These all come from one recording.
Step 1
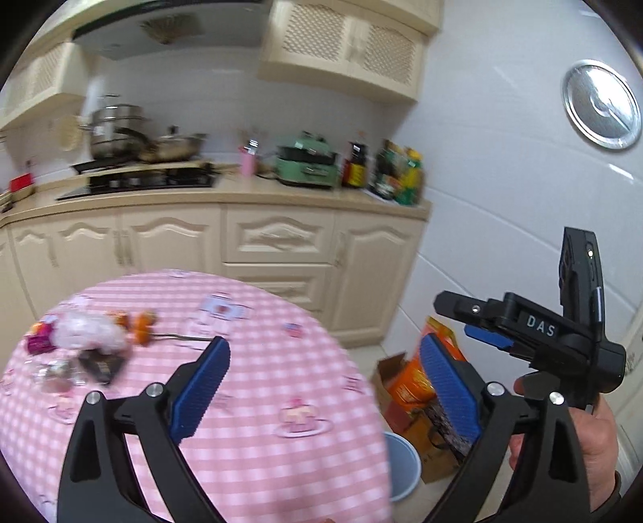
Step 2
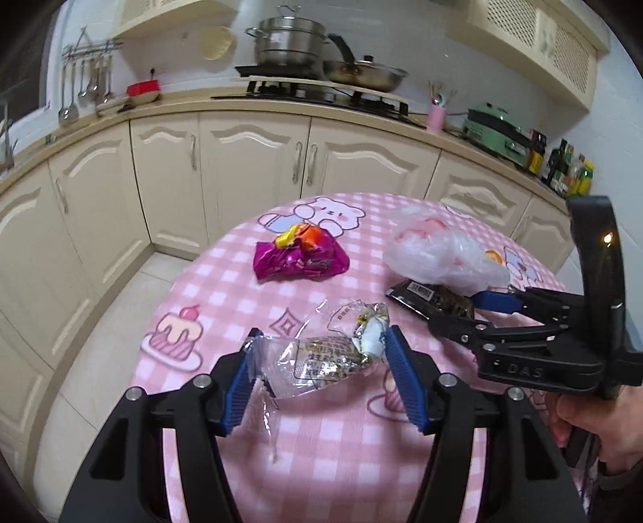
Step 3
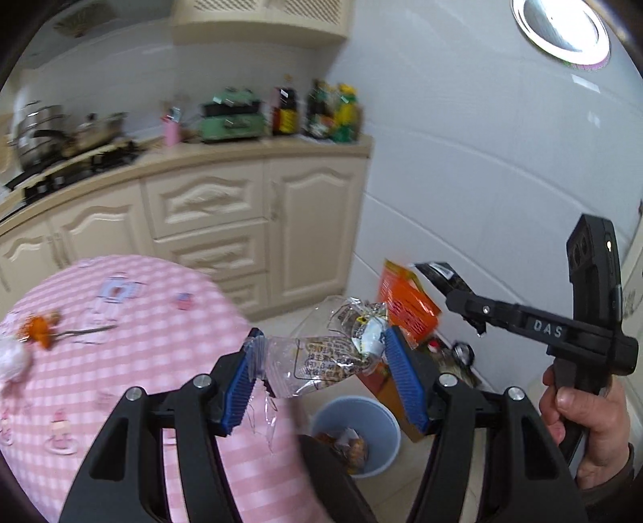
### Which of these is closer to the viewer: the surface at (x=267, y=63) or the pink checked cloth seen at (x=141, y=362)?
pink checked cloth seen at (x=141, y=362)

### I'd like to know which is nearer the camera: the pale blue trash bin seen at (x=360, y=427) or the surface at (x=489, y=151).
surface at (x=489, y=151)

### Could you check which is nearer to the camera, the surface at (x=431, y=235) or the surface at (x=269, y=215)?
surface at (x=431, y=235)

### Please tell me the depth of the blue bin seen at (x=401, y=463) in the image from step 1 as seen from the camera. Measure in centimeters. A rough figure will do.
58

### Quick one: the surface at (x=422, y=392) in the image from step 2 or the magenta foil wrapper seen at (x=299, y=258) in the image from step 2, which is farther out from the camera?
magenta foil wrapper seen at (x=299, y=258) in the image from step 2

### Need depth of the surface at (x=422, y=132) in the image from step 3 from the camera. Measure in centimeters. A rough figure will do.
65

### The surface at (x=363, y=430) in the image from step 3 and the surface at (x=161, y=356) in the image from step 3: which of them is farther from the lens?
surface at (x=363, y=430) in the image from step 3

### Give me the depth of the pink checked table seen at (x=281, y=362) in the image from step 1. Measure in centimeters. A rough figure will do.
29

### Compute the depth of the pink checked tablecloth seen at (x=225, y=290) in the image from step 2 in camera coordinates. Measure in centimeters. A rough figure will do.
18

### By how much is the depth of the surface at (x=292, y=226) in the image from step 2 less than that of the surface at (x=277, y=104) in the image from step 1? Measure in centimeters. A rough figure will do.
87

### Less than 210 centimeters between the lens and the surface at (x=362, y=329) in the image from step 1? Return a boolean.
true

